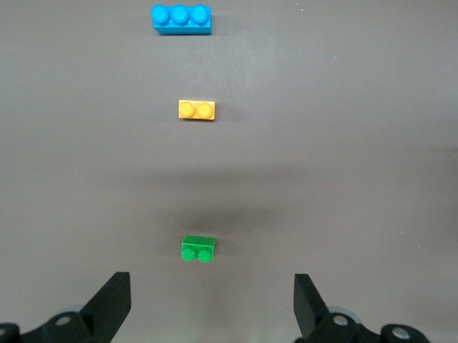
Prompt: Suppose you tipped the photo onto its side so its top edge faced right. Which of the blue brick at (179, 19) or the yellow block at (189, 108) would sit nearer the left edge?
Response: The yellow block

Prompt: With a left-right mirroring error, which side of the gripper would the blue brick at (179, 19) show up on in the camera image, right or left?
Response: Right

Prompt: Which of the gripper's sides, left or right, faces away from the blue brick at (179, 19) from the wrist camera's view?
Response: Right

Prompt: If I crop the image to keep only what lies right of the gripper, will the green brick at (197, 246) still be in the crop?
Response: No

